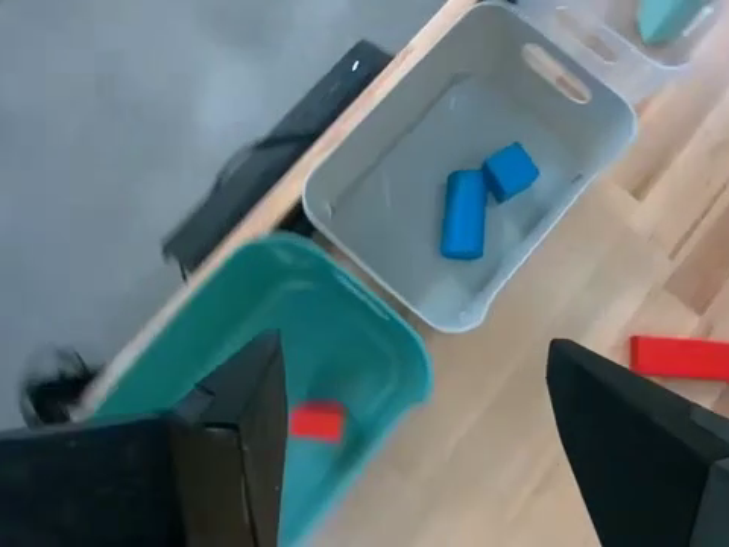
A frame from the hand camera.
What is the distance between the camera and the spot at [22, 307] (metres)?
Answer: approx. 1.28 m
What is the distance between the camera and the spot at [363, 318] (metres)?
Answer: approx. 0.36 m
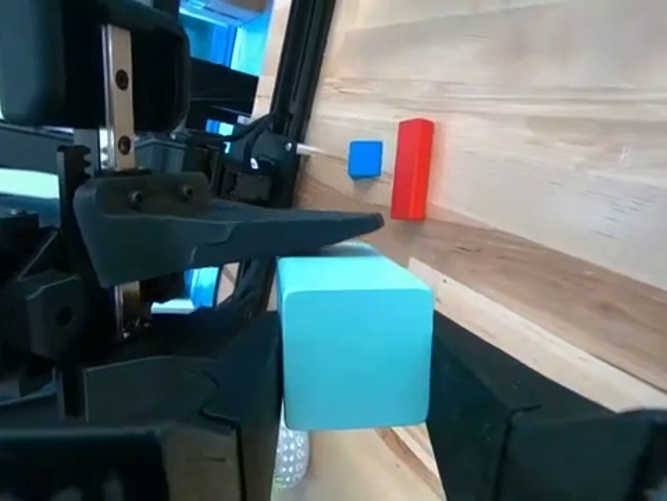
What is the distance between the camera and the spot at [349, 400] (metres)?
Answer: approx. 0.09 m
What is the distance between the camera and the spot at [641, 326] (metres)?
Answer: approx. 0.22 m
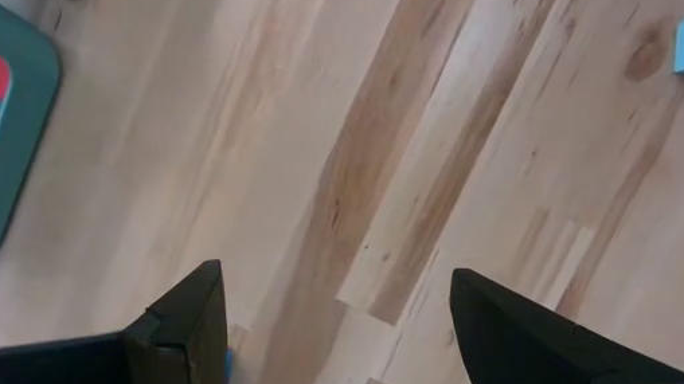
What is the distance between the camera and the spot at [366, 65] (metres)?
Answer: approx. 0.28 m
What is the distance between the camera and the spot at [378, 198] (metres)?
Answer: approx. 0.28 m
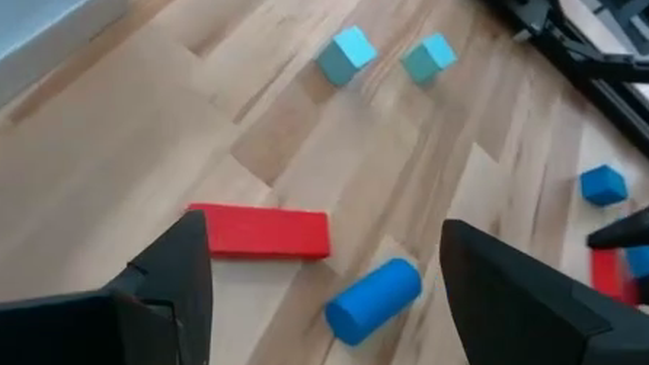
What is the distance between the camera and the spot at [648, 71] (metres)?
Answer: approx. 0.53 m
What is the distance between the camera and the spot at [578, 175] (metres)?
Answer: approx. 0.51 m
